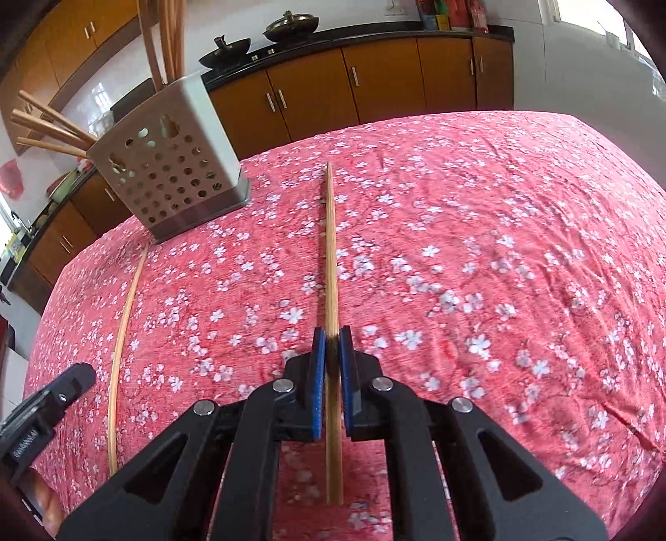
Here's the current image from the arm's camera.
**Question:** please estimate depth for the spot at pixel (220,349)
**Answer:** about 144mm

**Question:** For the spot at pixel (478,112) and the spot at pixel (519,286), how much farther from the camera is the first?
**Answer:** about 178mm

**Question:** Judge whether the spot at pixel (438,411) lies more than 50mm away from the camera.
**Answer:** yep

**Question:** What depth does the camera see the spot at pixel (145,114) at?
**Answer:** about 143mm

**Question:** the depth at the spot at pixel (169,314)?
**Answer:** about 173mm

**Question:** Kindly provide the distance between the spot at pixel (169,314) and the spot at pixel (519,286).
**Answer:** about 246mm

**Question:** So how far away from us is the spot at pixel (245,75) in this picture?
**Answer:** about 908mm

